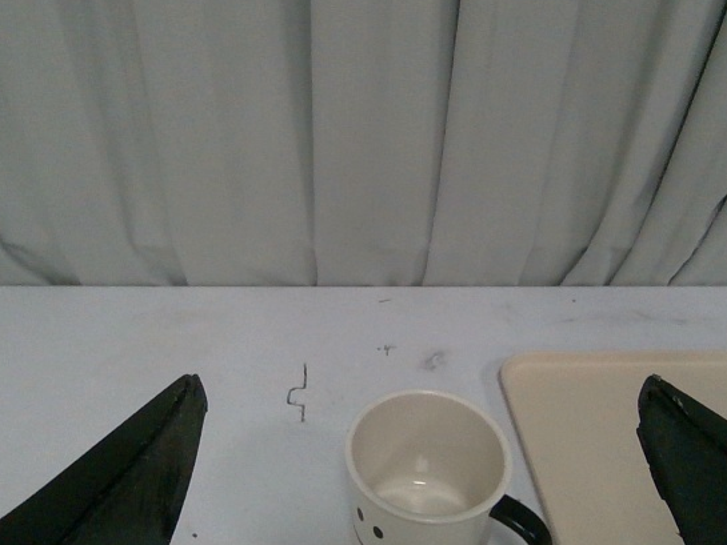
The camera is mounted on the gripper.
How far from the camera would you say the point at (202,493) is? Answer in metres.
0.371 m
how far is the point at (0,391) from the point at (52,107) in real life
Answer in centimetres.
24.7 cm
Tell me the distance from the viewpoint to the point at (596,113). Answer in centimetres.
48.3 cm
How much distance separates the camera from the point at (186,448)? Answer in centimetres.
9.1 cm
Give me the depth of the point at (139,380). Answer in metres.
0.468 m
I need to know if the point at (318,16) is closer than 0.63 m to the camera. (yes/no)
yes
